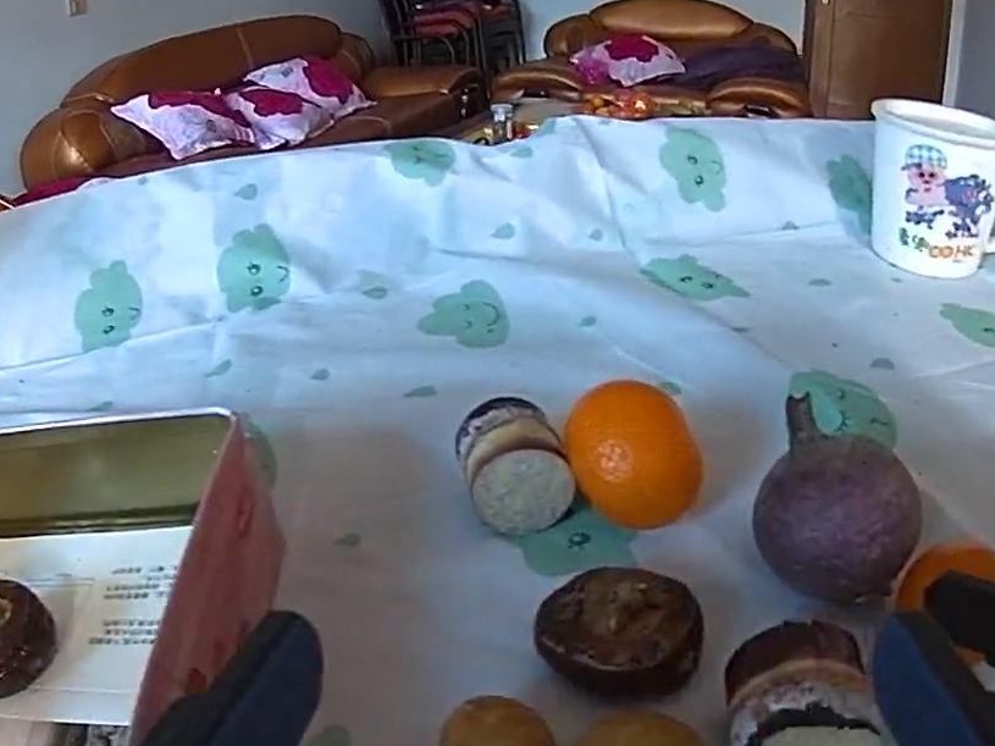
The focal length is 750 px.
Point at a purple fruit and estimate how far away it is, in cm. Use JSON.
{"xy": [836, 514], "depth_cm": 18.5}
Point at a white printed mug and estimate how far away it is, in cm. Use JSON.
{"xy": [945, 166], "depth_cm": 38.2}
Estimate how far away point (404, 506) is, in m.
0.242
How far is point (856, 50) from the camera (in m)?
3.796
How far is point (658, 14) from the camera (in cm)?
358.0
